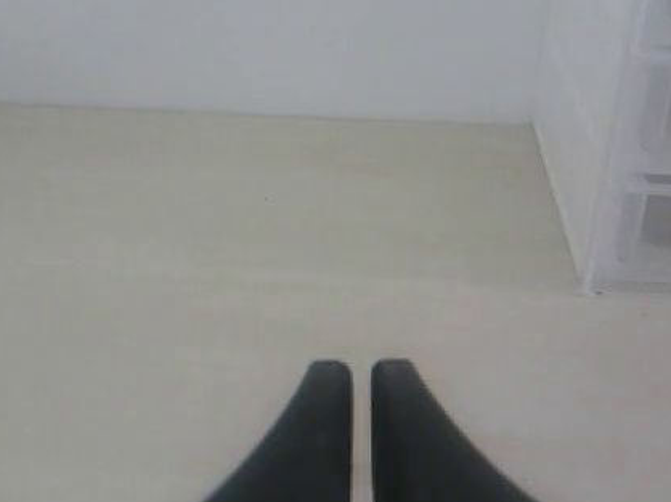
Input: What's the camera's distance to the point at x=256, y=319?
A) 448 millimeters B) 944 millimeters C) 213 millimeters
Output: A
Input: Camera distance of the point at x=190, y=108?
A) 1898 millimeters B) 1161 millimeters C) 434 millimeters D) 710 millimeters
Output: D
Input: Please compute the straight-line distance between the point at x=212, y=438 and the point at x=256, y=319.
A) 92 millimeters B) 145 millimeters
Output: A
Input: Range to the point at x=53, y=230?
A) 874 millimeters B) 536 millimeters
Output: B
